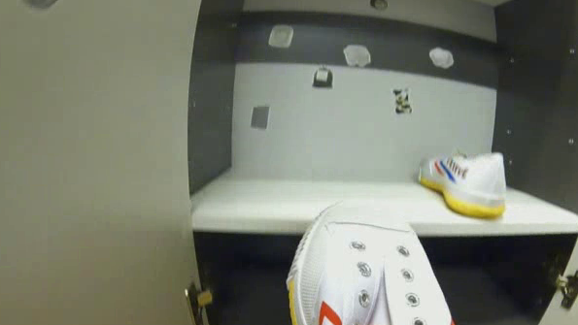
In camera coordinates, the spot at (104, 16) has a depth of 12.0 cm.
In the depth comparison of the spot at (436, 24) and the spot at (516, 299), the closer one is the spot at (516, 299).
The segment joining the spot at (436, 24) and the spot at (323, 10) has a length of 19.9 cm.
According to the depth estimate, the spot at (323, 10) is 46.9 cm from the camera.
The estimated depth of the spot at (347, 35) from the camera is 47.6 cm.
